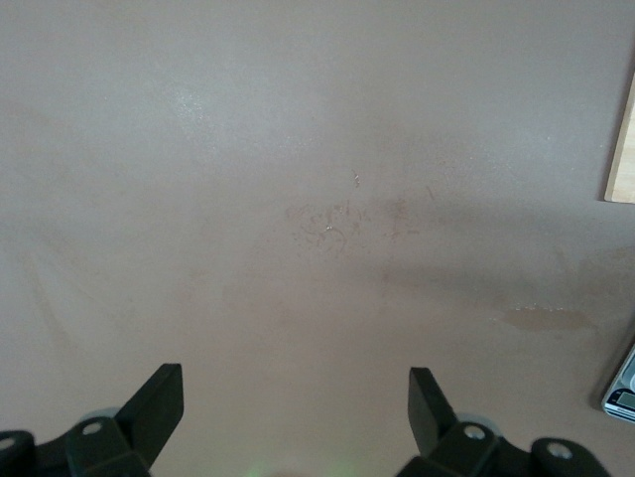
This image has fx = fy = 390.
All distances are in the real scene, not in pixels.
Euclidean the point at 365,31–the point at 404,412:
58cm
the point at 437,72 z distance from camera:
52cm
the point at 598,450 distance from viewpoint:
63cm
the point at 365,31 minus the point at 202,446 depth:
-16cm
